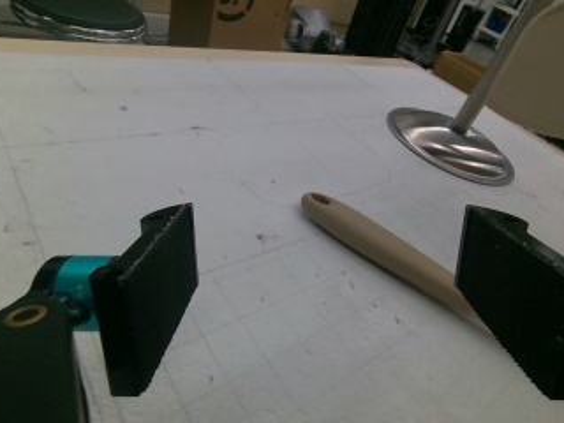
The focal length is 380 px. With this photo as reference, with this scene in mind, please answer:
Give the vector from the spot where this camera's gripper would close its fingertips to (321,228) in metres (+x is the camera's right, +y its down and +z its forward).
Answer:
(0.014, 0.003, 0.138)

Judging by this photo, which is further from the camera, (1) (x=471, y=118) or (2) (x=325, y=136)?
(1) (x=471, y=118)

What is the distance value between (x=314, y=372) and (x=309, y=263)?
0.220ft

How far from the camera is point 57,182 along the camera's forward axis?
0.708 ft

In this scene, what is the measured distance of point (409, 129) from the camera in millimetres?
411

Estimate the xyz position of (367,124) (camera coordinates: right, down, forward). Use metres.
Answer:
(0.092, -0.094, 0.411)

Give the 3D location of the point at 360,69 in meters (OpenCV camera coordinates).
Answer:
(0.117, -0.211, 0.565)

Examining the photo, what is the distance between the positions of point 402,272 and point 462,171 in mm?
196

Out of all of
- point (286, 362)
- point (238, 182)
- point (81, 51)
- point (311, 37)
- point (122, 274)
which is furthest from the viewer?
point (311, 37)

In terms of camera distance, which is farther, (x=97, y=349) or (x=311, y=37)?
(x=311, y=37)

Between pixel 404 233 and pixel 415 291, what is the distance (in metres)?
0.055

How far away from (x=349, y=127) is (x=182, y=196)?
0.214m

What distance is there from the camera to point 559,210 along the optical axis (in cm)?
38.6

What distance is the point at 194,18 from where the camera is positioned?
1598 millimetres

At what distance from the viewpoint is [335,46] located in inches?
85.47

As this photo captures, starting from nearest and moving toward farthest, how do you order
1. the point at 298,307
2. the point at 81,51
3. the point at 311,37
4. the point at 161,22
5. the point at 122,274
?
1. the point at 122,274
2. the point at 298,307
3. the point at 81,51
4. the point at 161,22
5. the point at 311,37

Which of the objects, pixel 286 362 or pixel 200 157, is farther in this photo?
pixel 200 157

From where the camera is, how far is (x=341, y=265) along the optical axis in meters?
0.230

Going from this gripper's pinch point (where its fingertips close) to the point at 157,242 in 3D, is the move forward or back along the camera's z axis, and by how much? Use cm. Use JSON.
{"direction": "back", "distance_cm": 3.2}

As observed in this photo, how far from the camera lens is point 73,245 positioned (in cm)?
18.6

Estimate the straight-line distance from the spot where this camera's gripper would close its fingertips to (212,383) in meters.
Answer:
0.085

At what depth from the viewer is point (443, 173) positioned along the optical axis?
371mm

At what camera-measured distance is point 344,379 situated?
172 millimetres

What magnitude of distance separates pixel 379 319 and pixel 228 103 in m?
0.239

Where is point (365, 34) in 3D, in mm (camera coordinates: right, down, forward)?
(444, -939, 2011)

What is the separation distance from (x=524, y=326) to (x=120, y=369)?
0.080m

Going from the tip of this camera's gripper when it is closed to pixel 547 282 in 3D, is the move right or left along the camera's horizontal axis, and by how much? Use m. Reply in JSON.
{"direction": "right", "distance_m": 0.038}
